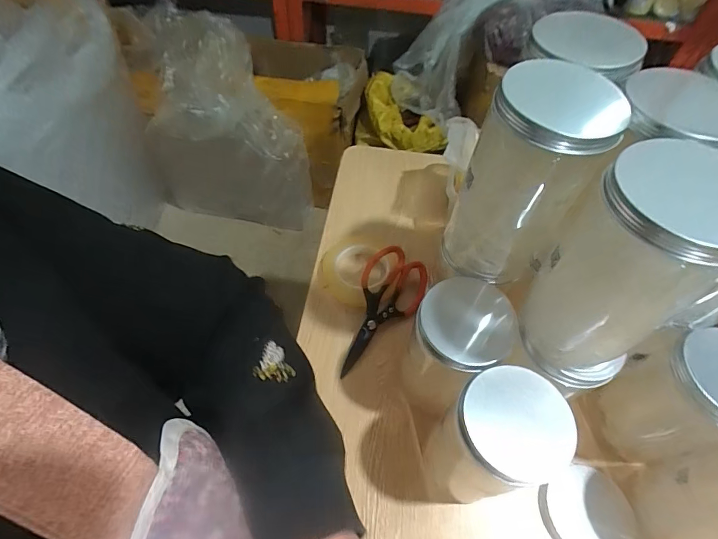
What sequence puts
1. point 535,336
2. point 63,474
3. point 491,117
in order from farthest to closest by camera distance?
point 535,336, point 491,117, point 63,474

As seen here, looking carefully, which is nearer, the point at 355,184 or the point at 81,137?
the point at 355,184

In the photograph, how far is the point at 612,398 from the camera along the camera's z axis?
1.591ft

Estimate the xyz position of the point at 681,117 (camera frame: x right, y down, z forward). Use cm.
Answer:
(23.8, -11.2, 29.6)

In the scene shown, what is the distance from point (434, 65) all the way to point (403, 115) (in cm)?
23.2

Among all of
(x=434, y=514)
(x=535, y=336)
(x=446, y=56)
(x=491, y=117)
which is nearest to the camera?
(x=491, y=117)

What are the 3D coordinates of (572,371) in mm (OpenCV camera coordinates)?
(199, 95, 374)

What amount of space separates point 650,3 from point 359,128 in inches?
37.41

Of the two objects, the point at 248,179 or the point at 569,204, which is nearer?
the point at 569,204

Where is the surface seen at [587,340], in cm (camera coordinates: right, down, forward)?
(20.4, 6.3, 35.8)

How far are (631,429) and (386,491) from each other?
30.0 centimetres

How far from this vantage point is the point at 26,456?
13.0 centimetres

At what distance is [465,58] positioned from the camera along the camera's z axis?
3.849 feet

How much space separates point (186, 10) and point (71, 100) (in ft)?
1.76

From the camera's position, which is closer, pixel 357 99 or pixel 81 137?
pixel 81 137

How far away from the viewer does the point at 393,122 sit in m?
1.34

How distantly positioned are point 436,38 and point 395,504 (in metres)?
1.21

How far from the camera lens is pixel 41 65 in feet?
3.44

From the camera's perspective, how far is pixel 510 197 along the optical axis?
1.172 feet

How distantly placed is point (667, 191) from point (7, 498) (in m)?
0.38

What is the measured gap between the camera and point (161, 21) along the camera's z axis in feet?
4.46

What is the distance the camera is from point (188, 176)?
1.45 meters

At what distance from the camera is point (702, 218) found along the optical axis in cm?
29.0
